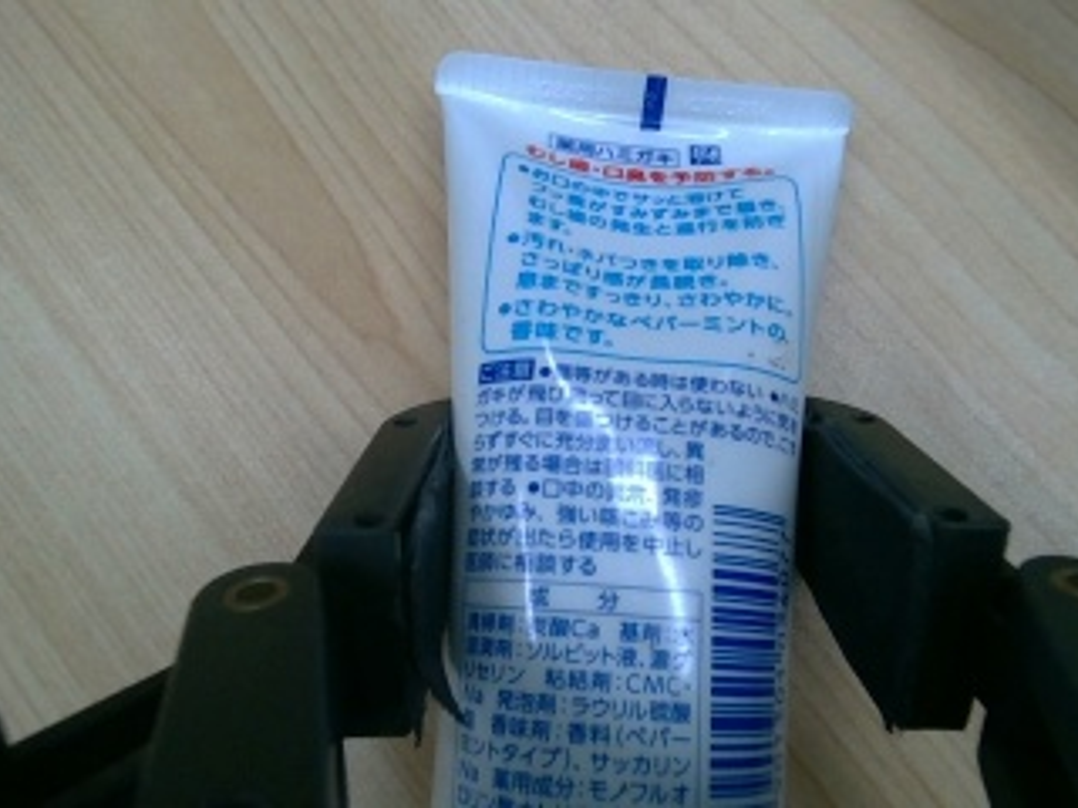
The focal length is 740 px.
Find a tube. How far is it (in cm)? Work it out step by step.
Location: (621, 456)
Edges: (453, 430), (800, 430)
Size in the image = 800 - 453 = 347 px
Real size: about 3.9 cm
Depth = focal length * real size / size in the image = 740 * 3.9 / 347 = 8.3 cm
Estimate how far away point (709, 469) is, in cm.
7.8
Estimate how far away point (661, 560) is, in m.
0.08
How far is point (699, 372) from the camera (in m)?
0.08
